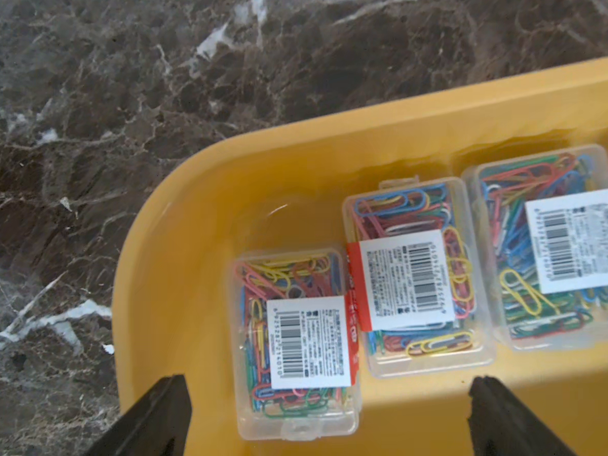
Any idea how far the surface at (5, 89) is from the yellow storage box located at (181, 232)? Use metres.
0.148
Which would the camera see as farther away: the yellow storage box located at (181, 232) or the surface at (24, 22)?
surface at (24, 22)
Depth to the surface at (529, 425), please. Use metres.
0.074
The surface at (119, 344) nearer to the lens than the surface at (5, 89)?
Yes
how far away is the surface at (445, 353) from the camera in this shot
Use metres.
0.140
Can you tell how far the surface at (477, 66) is from the camera? Use metres.
0.150
